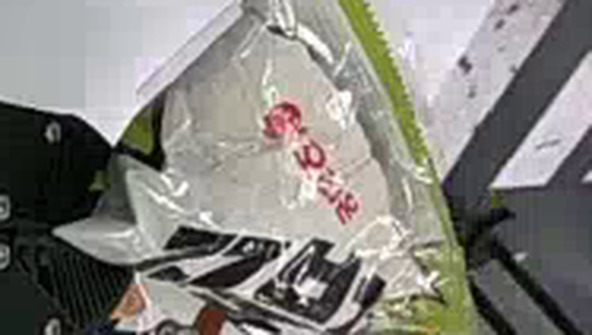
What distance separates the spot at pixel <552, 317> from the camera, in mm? roughly 2583 mm
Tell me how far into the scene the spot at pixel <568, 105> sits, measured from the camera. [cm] roughly 241.5 cm
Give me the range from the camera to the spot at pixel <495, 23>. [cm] roughly 184.7 cm
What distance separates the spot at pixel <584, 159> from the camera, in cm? roughly 283.7 cm
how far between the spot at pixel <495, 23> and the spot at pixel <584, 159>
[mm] roughly 1254 mm
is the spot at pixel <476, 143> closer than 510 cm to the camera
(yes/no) yes
